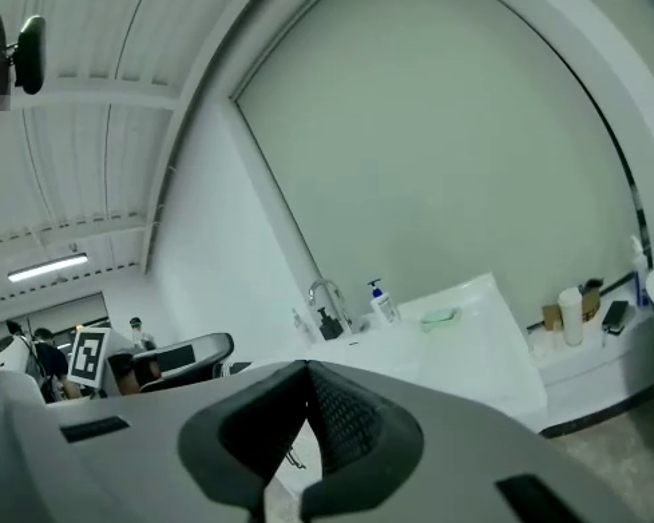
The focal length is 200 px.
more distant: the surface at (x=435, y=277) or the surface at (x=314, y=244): the surface at (x=314, y=244)
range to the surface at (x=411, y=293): 88.6 cm
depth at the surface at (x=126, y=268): 257.1 cm
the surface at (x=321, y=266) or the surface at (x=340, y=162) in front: the surface at (x=340, y=162)
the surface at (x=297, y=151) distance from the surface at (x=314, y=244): 53.4 cm
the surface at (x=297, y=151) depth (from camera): 104.7 cm
